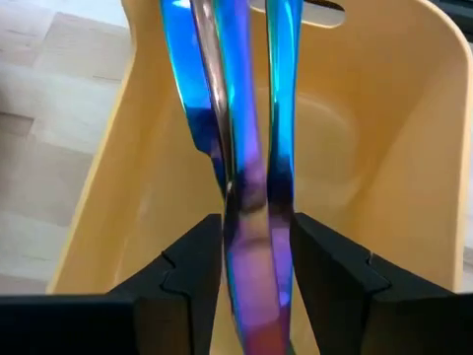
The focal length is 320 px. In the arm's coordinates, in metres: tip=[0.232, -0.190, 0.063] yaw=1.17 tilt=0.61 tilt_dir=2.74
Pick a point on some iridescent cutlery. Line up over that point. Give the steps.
Iridescent cutlery: at (239, 118)
Spot straight below the gripper: (264, 230)
Error right in the picture ≈ -0.008 m
Error up in the picture ≈ 0.034 m
Picture right, in the arm's axes = (cos(yaw), sin(yaw)) = (cos(1.17), sin(1.17)) = (0.390, 0.921)
Picture up, in the arm's axes = (-sin(yaw), cos(yaw)) = (-0.921, 0.390)
Move = error right × picture right + error up × picture up = -0.008 × (0.390, 0.921) + 0.034 × (-0.921, 0.390) = (-0.034, 0.006) m
New position = tip + move = (0.232, -0.190) + (-0.034, 0.006) = (0.198, -0.184) m
Distance to move = √((-0.034)² + 0.006²) = 0.035 m
Already lined up (within 0.02 m)? 0.035 ≥ 0.02, so no
